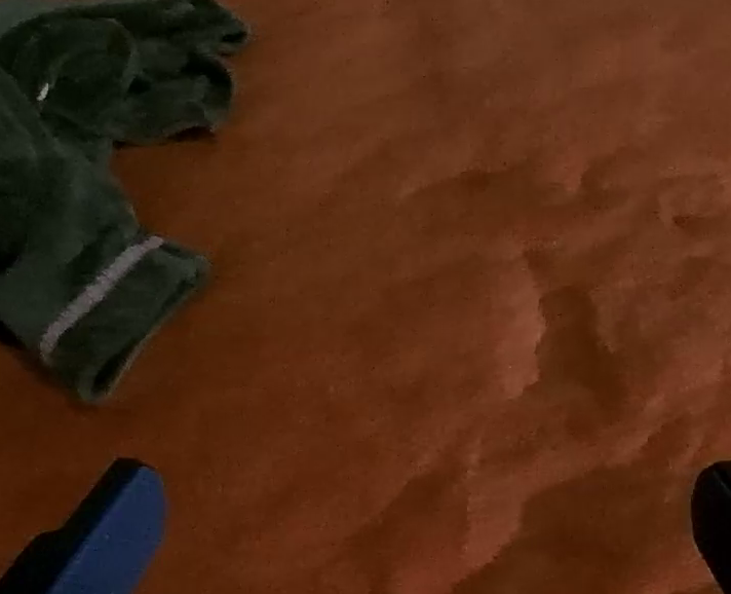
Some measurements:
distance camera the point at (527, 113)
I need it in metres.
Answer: 0.564
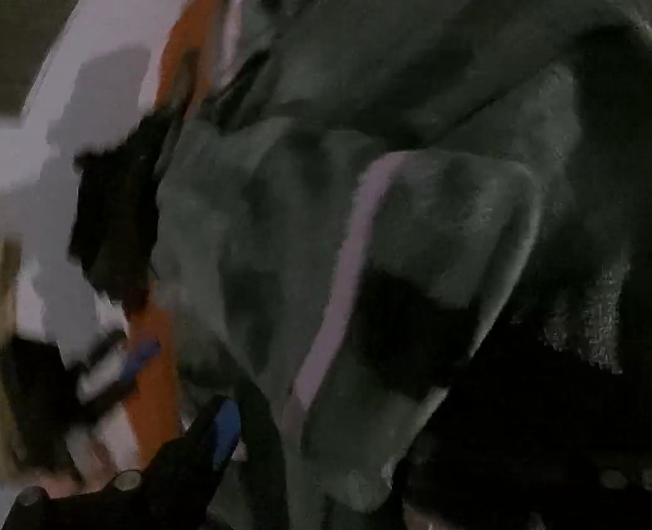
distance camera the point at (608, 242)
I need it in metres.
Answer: 0.110
